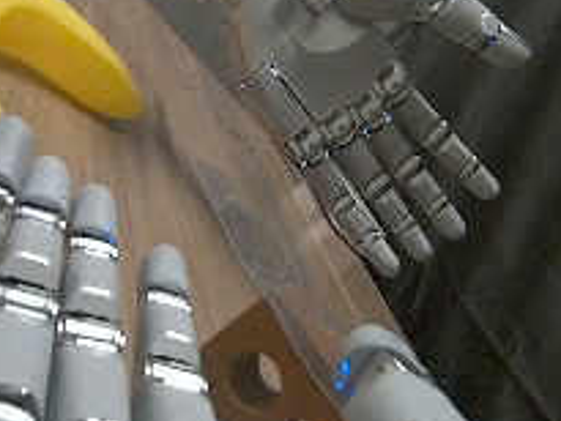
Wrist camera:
What distance separates the spot at column 214, row 228 from the camera? Answer in a sentence.
The spot at column 214, row 228 appears at a camera distance of 0.407 m.
which is nearer, the spot at column 299, row 146 or the spot at column 28, row 66
Answer in a sentence.
Between the spot at column 299, row 146 and the spot at column 28, row 66, the one closer to the camera is the spot at column 28, row 66.
What's the 3D distance the spot at column 143, row 129 to the spot at column 195, row 165? Answer in a sentence.
The Euclidean distance from the spot at column 143, row 129 to the spot at column 195, row 165 measures 0.062 m.
